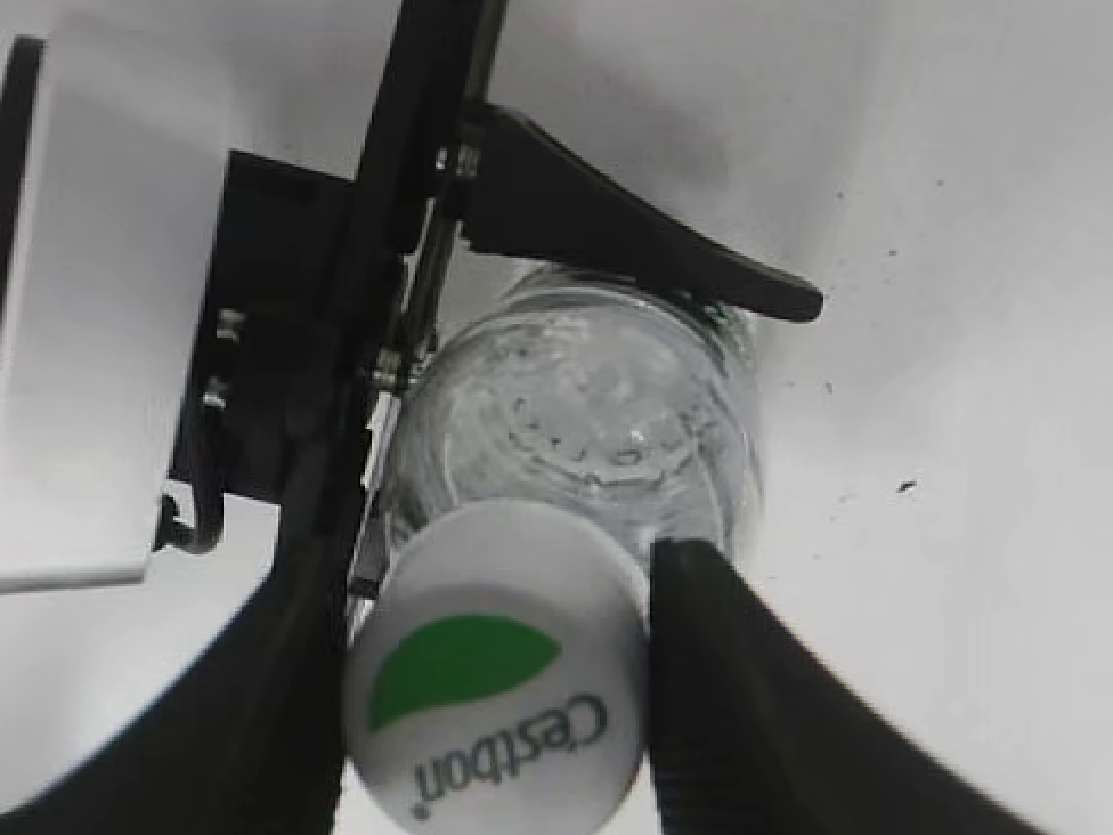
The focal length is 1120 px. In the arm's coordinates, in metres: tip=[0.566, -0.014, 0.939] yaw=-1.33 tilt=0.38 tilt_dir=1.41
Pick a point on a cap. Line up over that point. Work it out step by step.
Cap: at (500, 722)
Where the gripper would land: (503, 626)
Gap right in the picture ≈ 0.008 m
Gap up in the picture ≈ 0.002 m
Picture right, in the arm's axes = (cos(yaw), sin(yaw)) = (cos(-1.33), sin(-1.33)) = (0.238, -0.971)
Picture up, in the arm's axes = (-sin(yaw), cos(yaw)) = (0.971, 0.238)
Move = gap right × picture right + gap up × picture up = 0.008 × (0.238, -0.971) + 0.002 × (0.971, 0.238) = (0.004, -0.007) m
New position = tip + move = (0.566, -0.014) + (0.004, -0.007) = (0.570, -0.021) m
Length of the move = √(0.004² + (-0.007)²) = 0.008 m
Lined up to begin with (within 0.02 m)? 0.008 < 0.02, so yes
